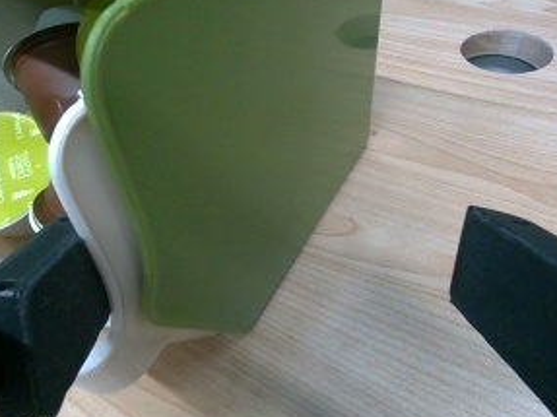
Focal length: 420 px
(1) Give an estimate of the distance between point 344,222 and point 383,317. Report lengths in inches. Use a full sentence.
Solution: The distance from point 344,222 to point 383,317 is 1.9 in.
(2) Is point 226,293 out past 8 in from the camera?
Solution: No
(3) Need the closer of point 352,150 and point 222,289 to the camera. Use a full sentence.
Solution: Of point 352,150 and point 222,289, nearest the camera position is point 222,289.
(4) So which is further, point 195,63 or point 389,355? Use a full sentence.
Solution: Between point 389,355 and point 195,63, the one that lies farther from the camera is point 389,355.
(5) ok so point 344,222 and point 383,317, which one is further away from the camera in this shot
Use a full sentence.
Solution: Ranking point 344,222 and point 383,317 by depth, the farther comes out as point 344,222.
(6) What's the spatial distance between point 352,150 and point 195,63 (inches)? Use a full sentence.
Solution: A string stretched from point 352,150 to point 195,63 would measure 5.1 in.
